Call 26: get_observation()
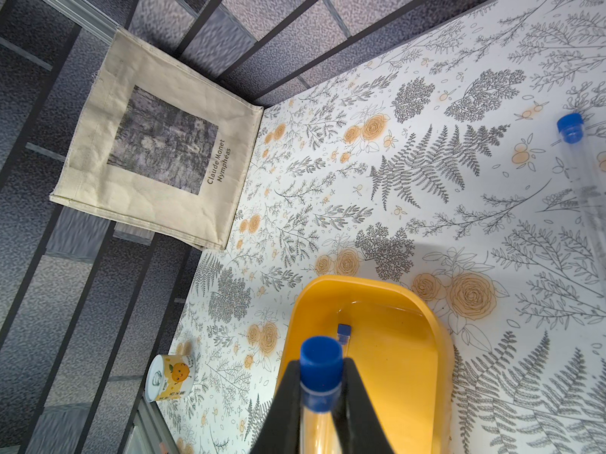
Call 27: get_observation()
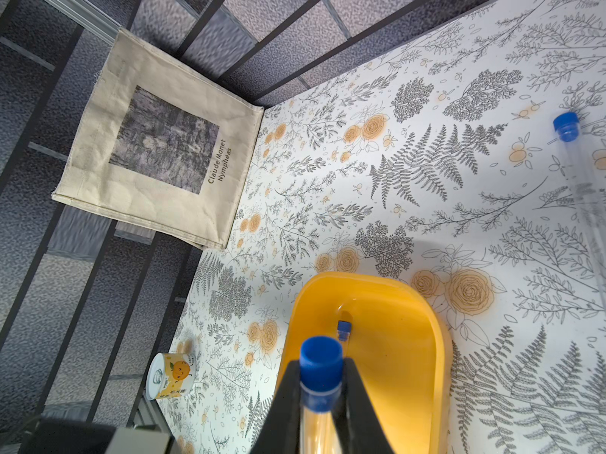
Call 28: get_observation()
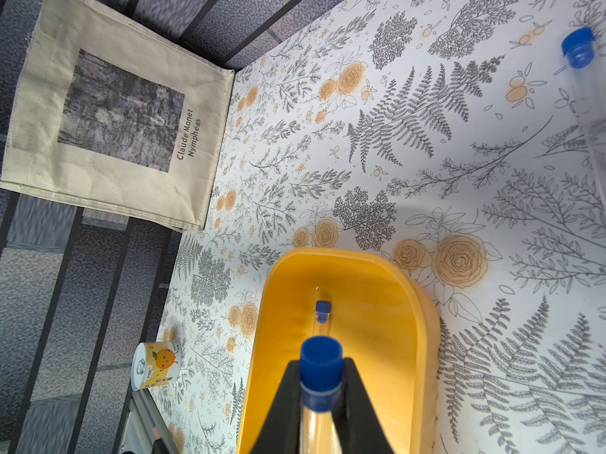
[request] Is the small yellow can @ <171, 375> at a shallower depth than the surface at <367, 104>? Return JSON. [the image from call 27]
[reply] {"estimate": false}
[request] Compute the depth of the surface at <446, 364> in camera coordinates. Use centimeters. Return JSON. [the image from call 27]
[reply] {"estimate_cm": 17.8}
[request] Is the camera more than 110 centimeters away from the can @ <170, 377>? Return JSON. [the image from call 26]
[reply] {"estimate": false}
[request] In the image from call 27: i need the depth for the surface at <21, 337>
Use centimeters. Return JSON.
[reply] {"estimate_cm": 52.2}
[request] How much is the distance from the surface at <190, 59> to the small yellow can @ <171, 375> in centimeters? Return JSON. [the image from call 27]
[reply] {"estimate_cm": 64.2}
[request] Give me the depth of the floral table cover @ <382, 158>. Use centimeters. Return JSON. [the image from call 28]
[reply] {"estimate_cm": 26.8}
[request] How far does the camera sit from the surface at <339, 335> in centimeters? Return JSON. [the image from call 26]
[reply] {"estimate_cm": 29.3}
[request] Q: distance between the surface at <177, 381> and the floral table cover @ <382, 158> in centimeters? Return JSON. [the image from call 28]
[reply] {"estimate_cm": 52.4}
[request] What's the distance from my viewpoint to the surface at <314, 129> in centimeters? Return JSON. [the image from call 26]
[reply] {"estimate_cm": 47.7}
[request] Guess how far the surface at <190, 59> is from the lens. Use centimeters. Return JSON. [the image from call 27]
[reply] {"estimate_cm": 61.8}
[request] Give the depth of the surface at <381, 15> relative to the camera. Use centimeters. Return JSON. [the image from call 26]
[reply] {"estimate_cm": 39.0}
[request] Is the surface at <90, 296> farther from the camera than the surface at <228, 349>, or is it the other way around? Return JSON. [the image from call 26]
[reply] {"estimate": "surface at <90, 296>"}
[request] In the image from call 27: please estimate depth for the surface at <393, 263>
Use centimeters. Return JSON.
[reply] {"estimate_cm": 29.0}
